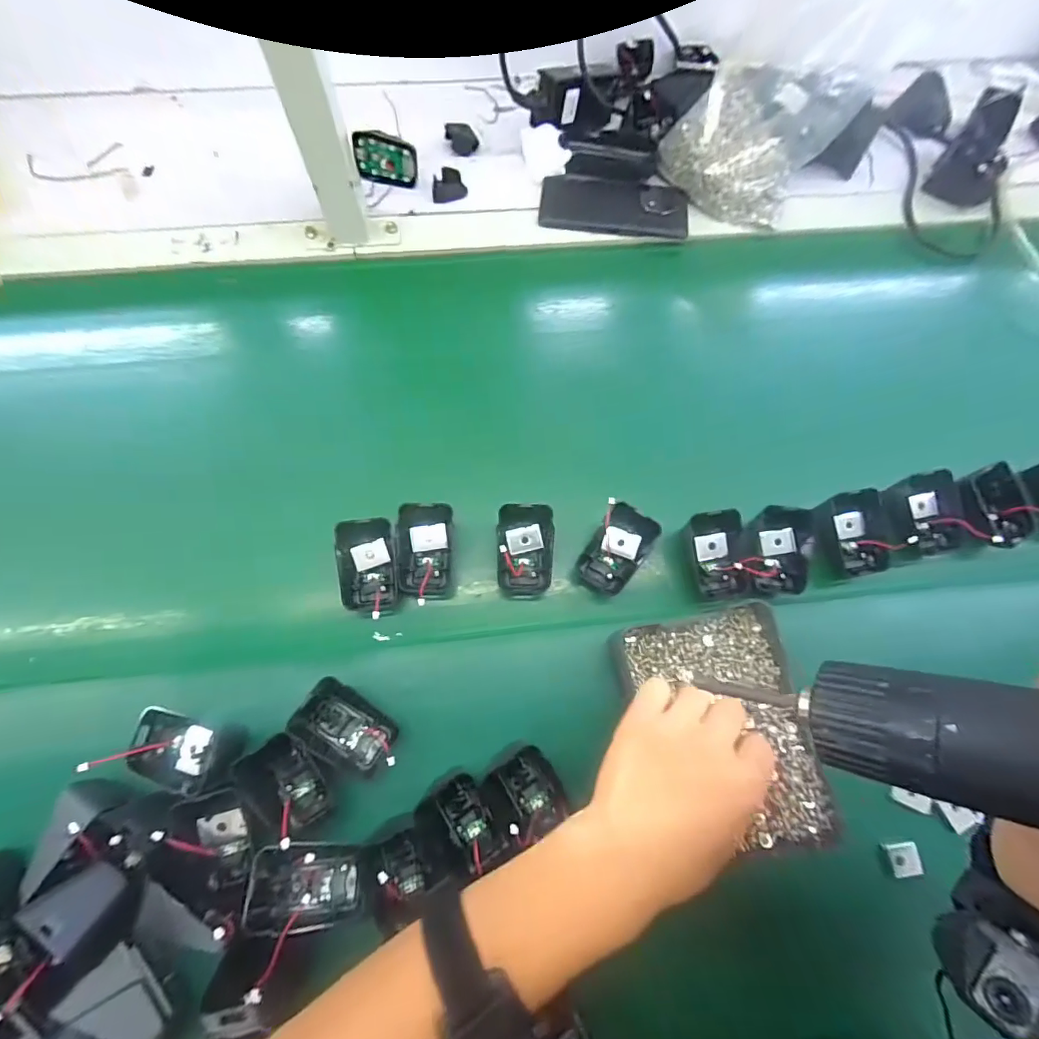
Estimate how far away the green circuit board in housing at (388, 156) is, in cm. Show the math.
Edge pixels: (354, 159), (417, 159)
True size ≈ 6.9 cm
Size in pixels = 417 − 354 = 63 px
Focal length ≈ 490 px
Depth = focal length × true size ÷ size in pixels = 490 × 6.9 ÷ 63 = 53.7 cm
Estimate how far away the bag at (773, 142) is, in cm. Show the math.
Edge pixels: (841, 67), (726, 224)
True size ≈ 20.0 cm
Size in pixels = √((841 − 726)² + (224 − 67)²) = 195 px
Depth = focal length × true size ÷ size in pixels = 490 × 20.0 ÷ 195 = 50.3 cm
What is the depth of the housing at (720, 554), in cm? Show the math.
Edge pixels: (714, 511), (721, 600)
True size ≈ 7.4 cm
Size in pixels = √((721 − 714)² + (600 − 511)²) = 89 px
Depth = focal length × true size ÷ size in pixels = 490 × 7.4 ÷ 89 = 40.7 cm
